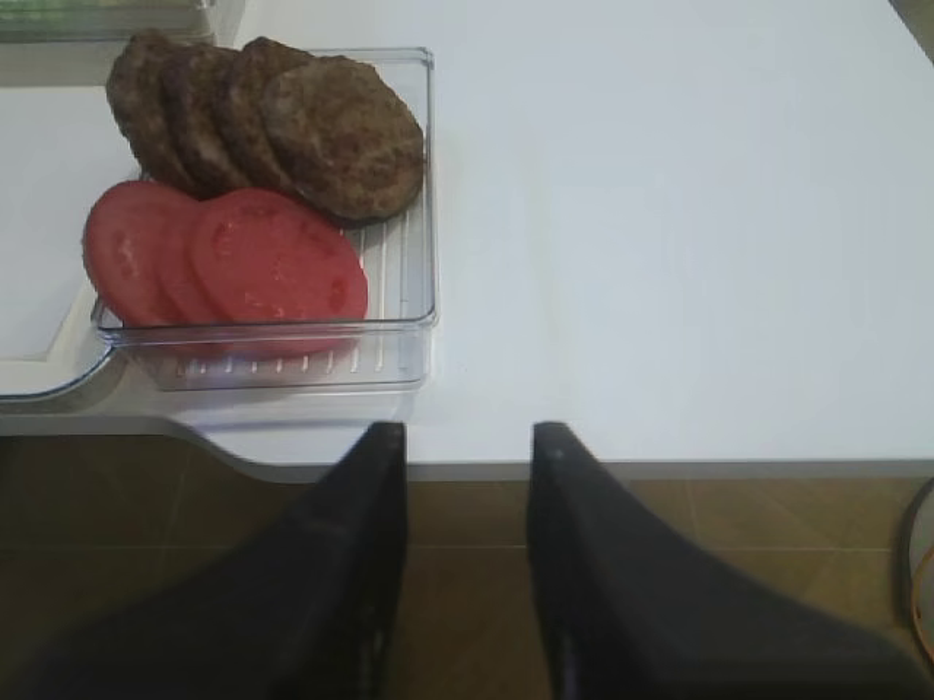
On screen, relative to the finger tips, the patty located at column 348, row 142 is higher.
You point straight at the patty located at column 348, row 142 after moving 5.9 centimetres to the left and 2.3 centimetres up.
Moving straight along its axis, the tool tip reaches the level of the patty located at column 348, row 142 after 26.0 centimetres.
